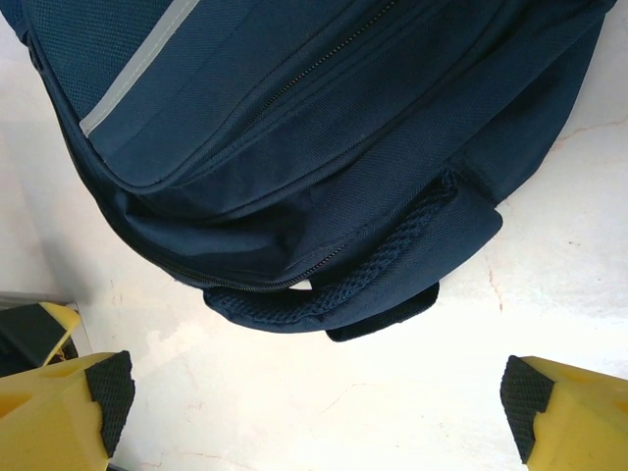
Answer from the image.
**Question:** Horizontally in the photo, is the path from the bag at pixel (x=326, y=92) to the black strap at pixel (x=424, y=299) to the right or to the left?
**Answer:** right

**Question:** Toward the black strap at pixel (x=424, y=299), does the bag at pixel (x=326, y=92) need to move up or down in the image?
**Answer:** down

**Question:** Does 0.04 m of forward motion undershoot the bag at pixel (x=326, y=92), in terms of where the gripper's fingertips end up? Write 1 for yes and 0 for no.
**Answer:** 1

**Question:** do the fingertips overshoot the black strap at pixel (x=424, y=299) when the gripper goes 0.03 m forward? Write 1 for yes and 0 for no.
**Answer:** 0

